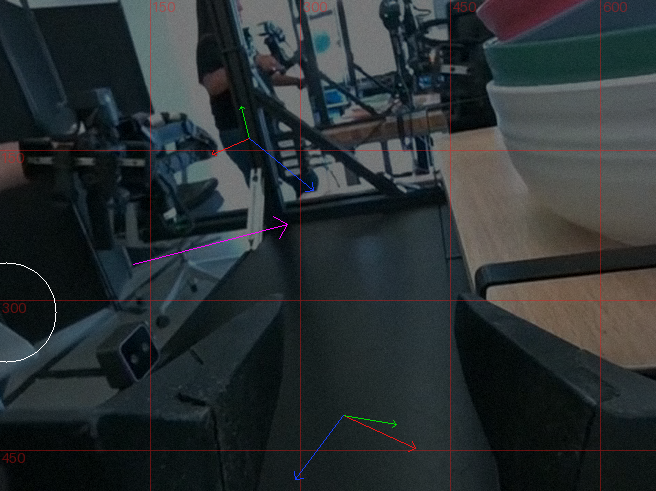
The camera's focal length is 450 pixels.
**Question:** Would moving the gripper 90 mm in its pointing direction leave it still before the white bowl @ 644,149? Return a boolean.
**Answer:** false

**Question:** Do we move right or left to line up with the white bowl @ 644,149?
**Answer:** right

